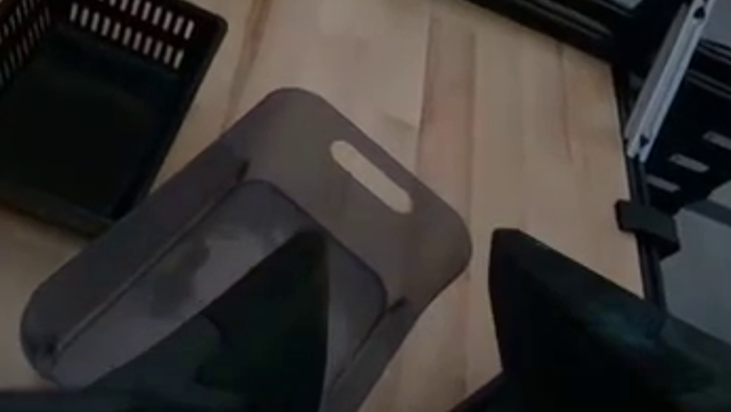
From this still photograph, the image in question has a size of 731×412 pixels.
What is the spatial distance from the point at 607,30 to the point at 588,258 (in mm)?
256

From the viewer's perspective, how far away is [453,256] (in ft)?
1.241

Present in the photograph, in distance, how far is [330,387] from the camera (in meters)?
0.384

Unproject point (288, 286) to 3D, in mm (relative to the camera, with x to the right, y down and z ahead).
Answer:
(-9, 9, 83)

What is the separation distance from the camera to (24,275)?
0.341 meters

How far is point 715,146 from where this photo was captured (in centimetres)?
70.6

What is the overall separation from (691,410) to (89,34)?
0.427 metres

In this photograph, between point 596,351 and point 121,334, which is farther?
point 121,334

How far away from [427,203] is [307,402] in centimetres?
29.5

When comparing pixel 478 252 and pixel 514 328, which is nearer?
pixel 514 328

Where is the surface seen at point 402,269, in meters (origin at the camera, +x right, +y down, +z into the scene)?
(0.023, 0.038, 0.429)

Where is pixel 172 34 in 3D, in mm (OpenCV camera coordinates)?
(-119, -106, 413)

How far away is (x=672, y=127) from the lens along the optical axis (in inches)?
27.31

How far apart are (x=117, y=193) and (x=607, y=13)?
1.610ft

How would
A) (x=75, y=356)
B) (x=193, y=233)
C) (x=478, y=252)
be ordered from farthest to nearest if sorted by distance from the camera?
1. (x=478, y=252)
2. (x=193, y=233)
3. (x=75, y=356)

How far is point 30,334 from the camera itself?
26.8cm

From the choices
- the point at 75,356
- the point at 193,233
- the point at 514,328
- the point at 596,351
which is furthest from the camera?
the point at 193,233

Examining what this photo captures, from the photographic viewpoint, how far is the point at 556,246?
0.507 metres

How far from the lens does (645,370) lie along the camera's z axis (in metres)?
0.065

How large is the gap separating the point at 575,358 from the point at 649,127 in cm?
56.9

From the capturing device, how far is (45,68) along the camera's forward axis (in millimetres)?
397

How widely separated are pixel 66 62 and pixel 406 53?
0.253 meters

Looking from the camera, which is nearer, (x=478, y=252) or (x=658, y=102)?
(x=478, y=252)
